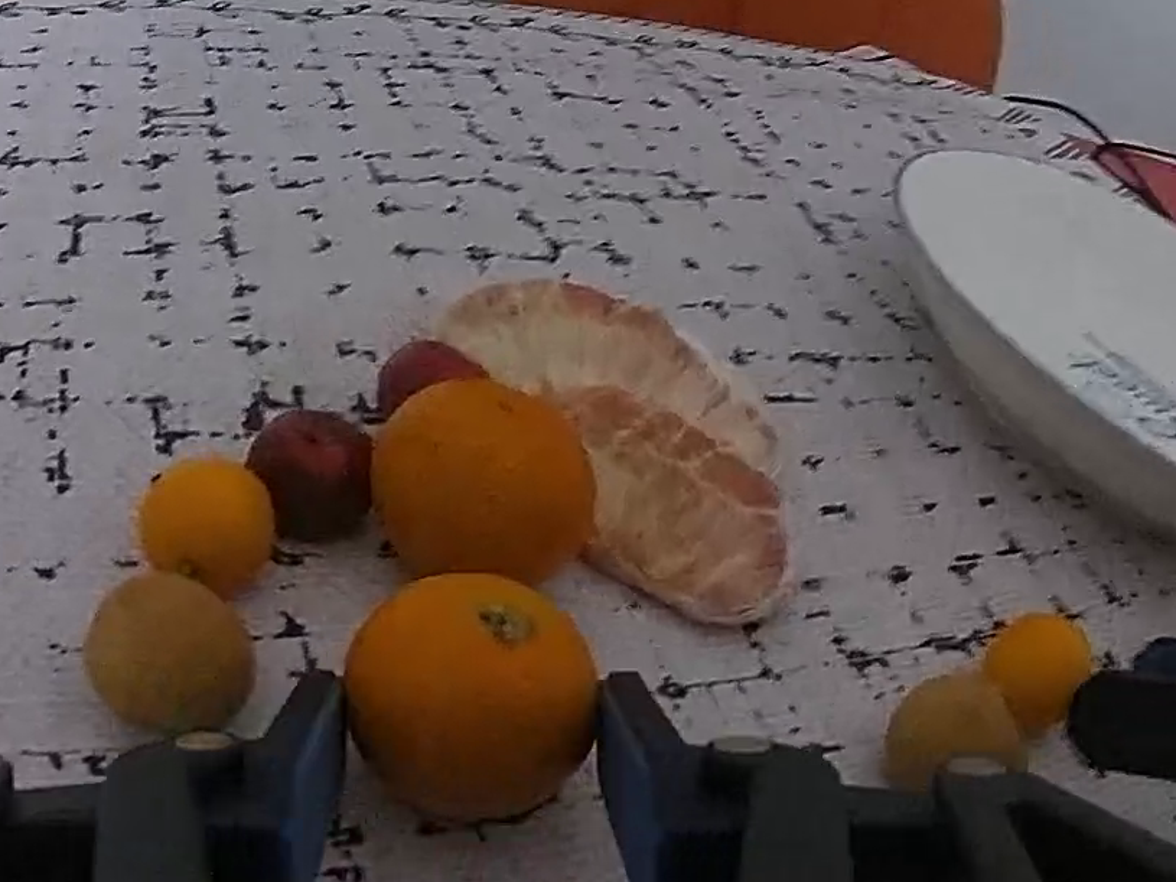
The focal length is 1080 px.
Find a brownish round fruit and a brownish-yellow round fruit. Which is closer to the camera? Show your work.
Brownish round fruit: pixel (315, 459), depth ≈ 20.1 cm
Brownish-yellow round fruit: pixel (170, 661), depth ≈ 16.0 cm
Depths: 16.0 < 20.1
Closer to the camera: brownish-yellow round fruit
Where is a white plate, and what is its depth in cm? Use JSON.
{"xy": [1117, 342], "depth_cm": 33.9}
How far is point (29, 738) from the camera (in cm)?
16.2
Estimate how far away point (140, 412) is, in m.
0.222
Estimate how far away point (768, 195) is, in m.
0.365
